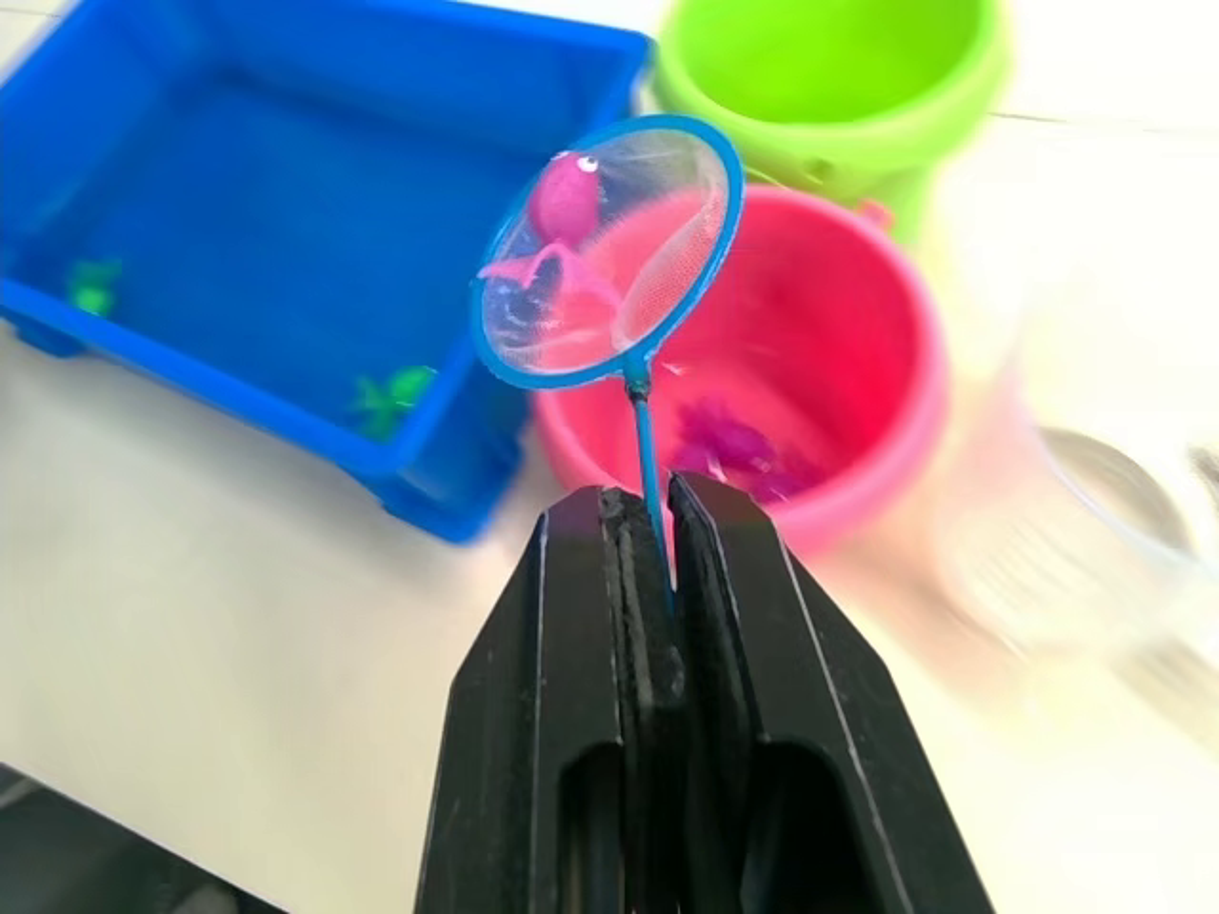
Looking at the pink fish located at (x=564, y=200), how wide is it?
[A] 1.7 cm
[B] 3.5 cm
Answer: A
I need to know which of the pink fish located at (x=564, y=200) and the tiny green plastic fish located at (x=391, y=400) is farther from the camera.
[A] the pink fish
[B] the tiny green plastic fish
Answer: B
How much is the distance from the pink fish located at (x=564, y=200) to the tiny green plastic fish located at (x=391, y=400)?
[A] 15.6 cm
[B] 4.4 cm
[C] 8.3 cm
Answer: A
